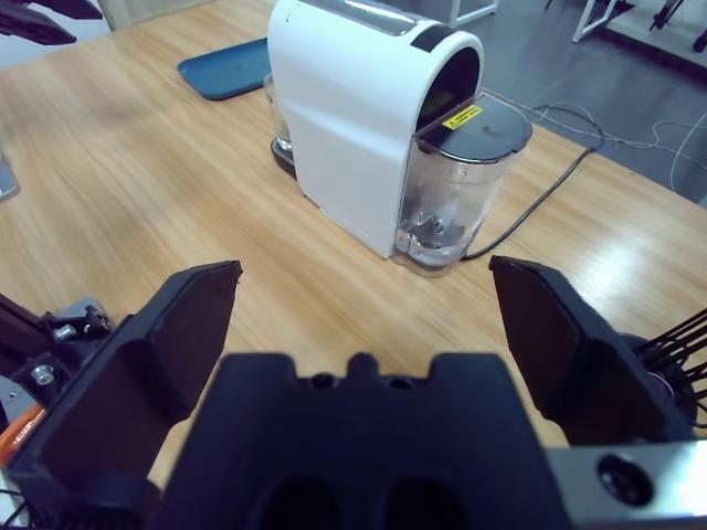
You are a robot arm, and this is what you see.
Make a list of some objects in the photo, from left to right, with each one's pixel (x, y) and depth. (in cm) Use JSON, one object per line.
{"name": "blue tray", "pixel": [236, 70], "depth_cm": 65.4}
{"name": "white coffee machine", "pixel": [392, 136], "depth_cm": 27.7}

